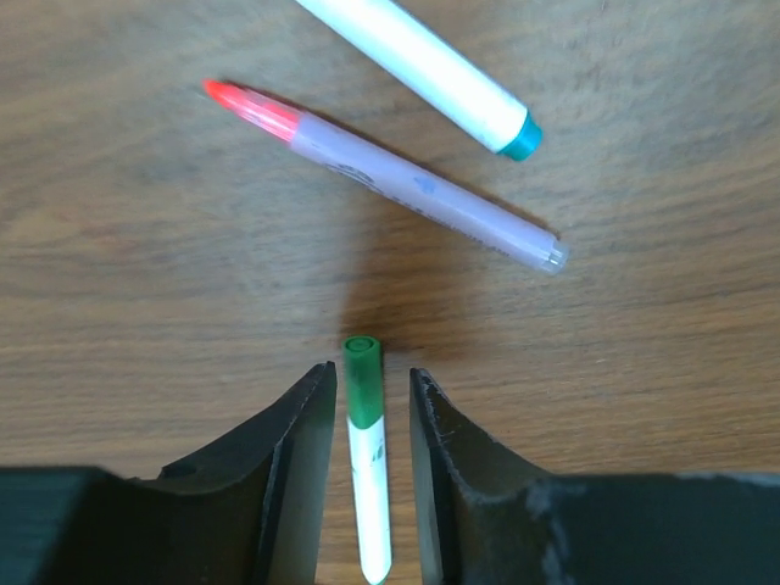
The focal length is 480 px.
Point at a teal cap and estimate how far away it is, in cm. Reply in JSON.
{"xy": [527, 140], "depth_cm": 11.8}
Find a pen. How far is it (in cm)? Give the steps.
Location: (310, 137)
Edges: (205, 84), (565, 262)
Span in pixels = √((565 - 205)² + (262 - 84)²) = 402 px
True span ≈ 11.0 cm
Depth = focal length × true span / span in pixels = 480 × 11.0 / 402 = 13.1 cm
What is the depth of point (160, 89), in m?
0.127
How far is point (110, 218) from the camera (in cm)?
14.6
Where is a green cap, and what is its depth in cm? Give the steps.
Location: (361, 347)
Edges: (347, 383), (382, 381)
Span in pixels = √((382 - 347)² + (383 - 381)²) = 35 px
True span ≈ 1.2 cm
Depth = focal length × true span / span in pixels = 480 × 1.2 / 35 = 16.5 cm
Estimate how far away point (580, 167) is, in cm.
12.8
